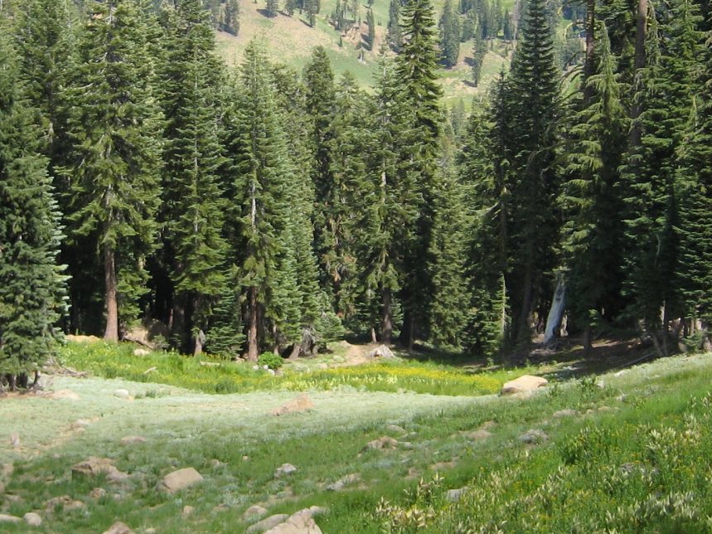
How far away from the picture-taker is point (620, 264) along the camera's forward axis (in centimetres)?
4732

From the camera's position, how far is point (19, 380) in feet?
126

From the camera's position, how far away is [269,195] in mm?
53529

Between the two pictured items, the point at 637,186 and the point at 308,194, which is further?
the point at 308,194

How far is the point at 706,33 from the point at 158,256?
112 feet

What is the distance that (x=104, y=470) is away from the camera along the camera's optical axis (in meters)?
26.4

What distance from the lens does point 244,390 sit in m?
45.4

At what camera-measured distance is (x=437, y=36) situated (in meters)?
63.0

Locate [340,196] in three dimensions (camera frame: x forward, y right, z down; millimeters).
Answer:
(71982, -1333, -5488)

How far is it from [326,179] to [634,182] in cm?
3689

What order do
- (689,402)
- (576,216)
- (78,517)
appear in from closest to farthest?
(689,402), (78,517), (576,216)

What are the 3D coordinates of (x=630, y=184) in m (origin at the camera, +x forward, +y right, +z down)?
(44.46, 12.41, -3.85)

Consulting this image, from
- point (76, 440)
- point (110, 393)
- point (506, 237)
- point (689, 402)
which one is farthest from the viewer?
point (506, 237)

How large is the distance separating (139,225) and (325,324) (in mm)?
17483

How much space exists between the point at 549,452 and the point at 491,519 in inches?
158

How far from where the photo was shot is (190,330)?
58656 mm

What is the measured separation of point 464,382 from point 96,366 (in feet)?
60.6

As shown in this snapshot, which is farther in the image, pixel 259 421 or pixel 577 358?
pixel 577 358

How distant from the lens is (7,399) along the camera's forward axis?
123ft

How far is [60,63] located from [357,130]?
22.8 meters

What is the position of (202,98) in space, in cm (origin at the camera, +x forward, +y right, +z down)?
(5622, -943, -1034)

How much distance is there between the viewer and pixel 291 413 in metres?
34.9
